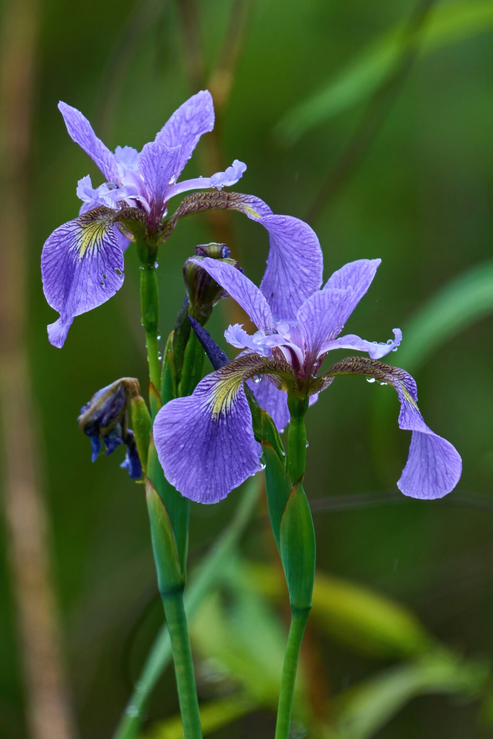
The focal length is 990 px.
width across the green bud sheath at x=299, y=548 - 10 millimetres
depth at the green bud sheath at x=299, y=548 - 268 millimetres
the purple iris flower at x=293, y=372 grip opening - 80 millimetres
